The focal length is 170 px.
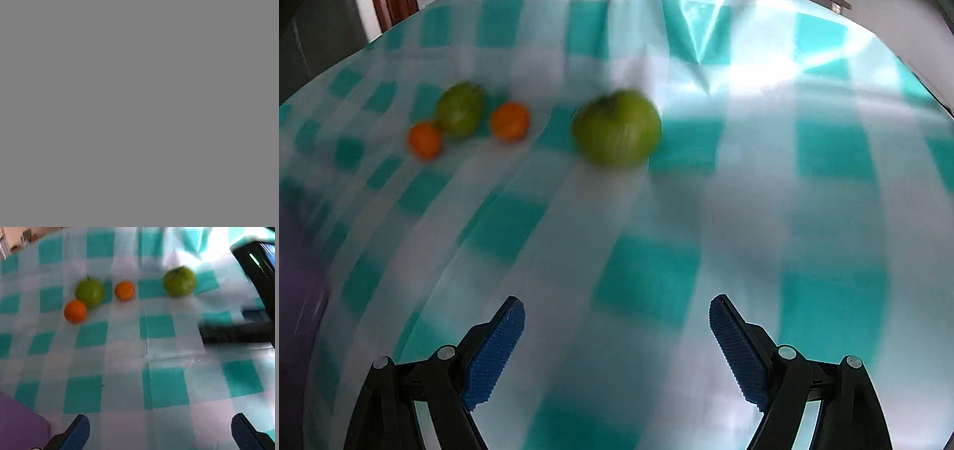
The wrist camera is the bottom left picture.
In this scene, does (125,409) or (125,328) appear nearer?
(125,409)

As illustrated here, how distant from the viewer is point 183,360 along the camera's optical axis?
0.790ft

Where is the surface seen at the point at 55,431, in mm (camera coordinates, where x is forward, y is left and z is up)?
(190, 116, -118)

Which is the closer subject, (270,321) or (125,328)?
(270,321)

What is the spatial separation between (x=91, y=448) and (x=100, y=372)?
108 mm

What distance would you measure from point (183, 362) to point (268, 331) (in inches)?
5.44

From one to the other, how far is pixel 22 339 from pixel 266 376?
1.514ft

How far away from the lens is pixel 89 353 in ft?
0.887

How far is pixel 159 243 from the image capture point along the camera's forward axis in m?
0.324

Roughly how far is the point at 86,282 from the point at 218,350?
0.884 ft

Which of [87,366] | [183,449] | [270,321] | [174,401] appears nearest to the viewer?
[270,321]

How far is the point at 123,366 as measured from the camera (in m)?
0.246

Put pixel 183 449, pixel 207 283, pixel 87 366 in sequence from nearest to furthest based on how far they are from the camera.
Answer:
pixel 183 449 → pixel 87 366 → pixel 207 283

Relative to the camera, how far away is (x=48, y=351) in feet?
0.945

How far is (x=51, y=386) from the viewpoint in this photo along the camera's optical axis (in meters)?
0.239

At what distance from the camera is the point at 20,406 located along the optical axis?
146 millimetres

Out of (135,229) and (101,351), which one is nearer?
(101,351)

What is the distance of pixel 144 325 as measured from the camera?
0.296m

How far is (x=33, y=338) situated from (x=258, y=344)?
0.379m

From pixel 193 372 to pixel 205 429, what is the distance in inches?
3.16

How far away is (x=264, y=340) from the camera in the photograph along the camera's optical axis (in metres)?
0.119

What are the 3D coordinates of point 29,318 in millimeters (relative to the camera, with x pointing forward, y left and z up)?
(335, 243, 55)

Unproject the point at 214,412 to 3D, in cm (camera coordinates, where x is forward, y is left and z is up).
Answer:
(18.4, -9.4, -8.9)
